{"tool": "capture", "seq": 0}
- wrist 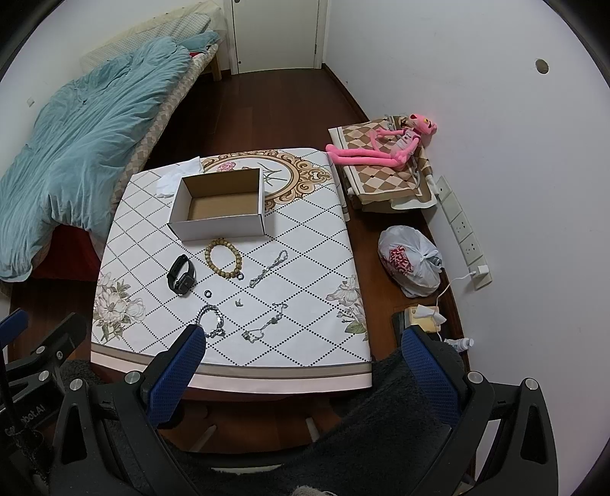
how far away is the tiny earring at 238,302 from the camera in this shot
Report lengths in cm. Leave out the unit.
39.3
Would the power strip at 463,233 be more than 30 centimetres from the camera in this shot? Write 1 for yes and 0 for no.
1
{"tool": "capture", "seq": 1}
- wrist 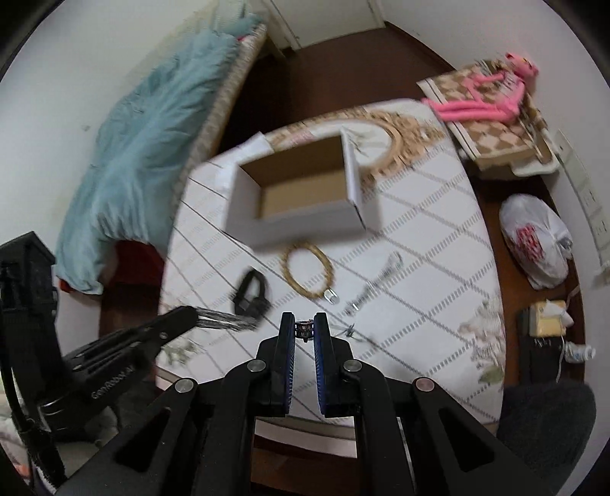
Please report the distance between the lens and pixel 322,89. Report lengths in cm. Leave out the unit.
115.8
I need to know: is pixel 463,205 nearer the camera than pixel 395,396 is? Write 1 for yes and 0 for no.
0
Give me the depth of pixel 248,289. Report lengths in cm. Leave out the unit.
33.7
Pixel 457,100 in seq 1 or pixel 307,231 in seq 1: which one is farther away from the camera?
pixel 457,100 in seq 1
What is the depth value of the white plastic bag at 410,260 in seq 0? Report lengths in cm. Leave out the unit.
73.6
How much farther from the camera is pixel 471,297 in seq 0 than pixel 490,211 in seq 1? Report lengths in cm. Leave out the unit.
8.9
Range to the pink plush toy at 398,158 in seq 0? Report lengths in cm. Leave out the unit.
75.4
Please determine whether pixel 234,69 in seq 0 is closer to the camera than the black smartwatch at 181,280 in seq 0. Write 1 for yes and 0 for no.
0
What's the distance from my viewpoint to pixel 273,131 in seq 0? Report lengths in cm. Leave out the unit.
129.3
